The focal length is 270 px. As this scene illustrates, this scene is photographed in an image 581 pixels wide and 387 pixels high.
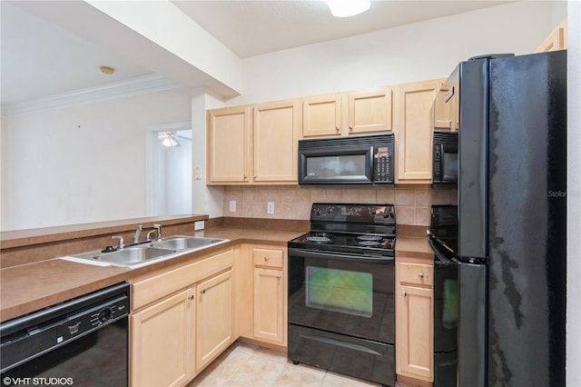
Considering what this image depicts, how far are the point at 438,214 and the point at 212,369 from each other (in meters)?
1.85

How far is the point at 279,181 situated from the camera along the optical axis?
2408mm

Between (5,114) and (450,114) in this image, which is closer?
(450,114)

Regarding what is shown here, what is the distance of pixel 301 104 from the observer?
7.64 feet

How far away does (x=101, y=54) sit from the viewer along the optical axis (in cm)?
274

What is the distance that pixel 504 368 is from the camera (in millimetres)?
1098

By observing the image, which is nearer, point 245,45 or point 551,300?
point 551,300

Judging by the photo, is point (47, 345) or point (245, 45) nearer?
point (47, 345)

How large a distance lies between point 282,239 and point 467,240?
1.30 m

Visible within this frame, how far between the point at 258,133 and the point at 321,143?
64 cm

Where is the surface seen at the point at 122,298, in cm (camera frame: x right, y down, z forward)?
(-78, 49, 126)

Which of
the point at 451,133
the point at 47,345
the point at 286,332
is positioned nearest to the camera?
the point at 47,345

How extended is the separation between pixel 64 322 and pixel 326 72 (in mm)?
2500

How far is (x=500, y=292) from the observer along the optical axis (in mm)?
1106

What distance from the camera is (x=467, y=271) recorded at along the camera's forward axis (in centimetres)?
114

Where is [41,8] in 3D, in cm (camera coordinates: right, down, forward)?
(-138, -102, 149)

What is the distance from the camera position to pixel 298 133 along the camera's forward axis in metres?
2.33

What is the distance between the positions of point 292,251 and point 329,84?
5.12 ft

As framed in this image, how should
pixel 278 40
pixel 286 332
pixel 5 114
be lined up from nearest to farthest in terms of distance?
pixel 286 332 → pixel 278 40 → pixel 5 114

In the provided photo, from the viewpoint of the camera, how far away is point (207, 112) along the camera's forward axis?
271 centimetres

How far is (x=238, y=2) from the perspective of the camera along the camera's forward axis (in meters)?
1.99

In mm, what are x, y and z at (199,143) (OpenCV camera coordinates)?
(-923, -501, 2738)

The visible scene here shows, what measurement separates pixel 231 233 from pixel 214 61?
156 centimetres
